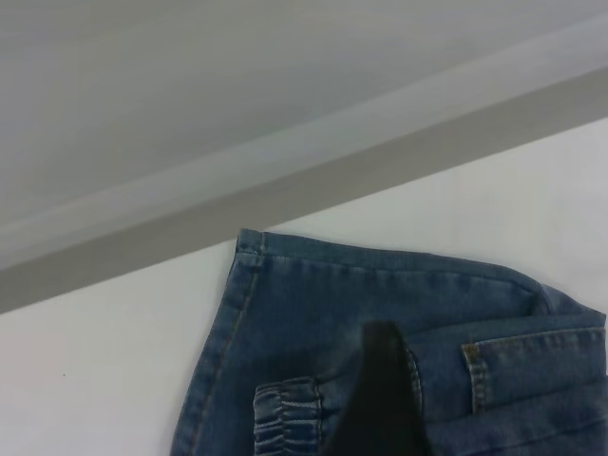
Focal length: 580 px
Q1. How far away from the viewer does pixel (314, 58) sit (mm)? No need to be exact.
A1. 415

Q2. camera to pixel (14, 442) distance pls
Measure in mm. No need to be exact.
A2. 399

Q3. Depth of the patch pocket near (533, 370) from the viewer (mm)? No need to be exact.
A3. 396

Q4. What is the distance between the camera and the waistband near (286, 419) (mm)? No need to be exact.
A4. 400

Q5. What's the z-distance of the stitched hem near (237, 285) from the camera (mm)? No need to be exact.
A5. 424

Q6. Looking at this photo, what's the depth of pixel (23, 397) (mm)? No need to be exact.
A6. 405

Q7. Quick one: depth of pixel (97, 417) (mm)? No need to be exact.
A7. 403

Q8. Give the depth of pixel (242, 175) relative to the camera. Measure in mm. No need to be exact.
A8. 453

